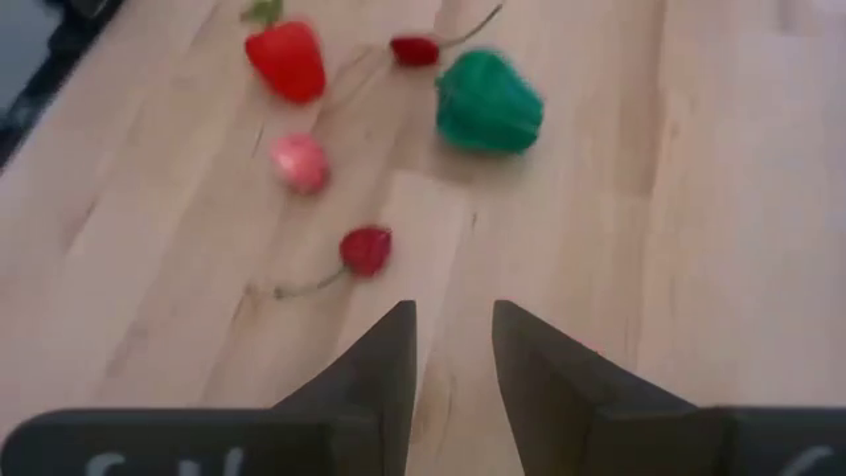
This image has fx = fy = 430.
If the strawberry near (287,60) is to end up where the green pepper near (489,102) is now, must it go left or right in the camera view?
right
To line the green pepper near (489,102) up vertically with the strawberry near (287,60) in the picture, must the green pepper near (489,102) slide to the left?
yes
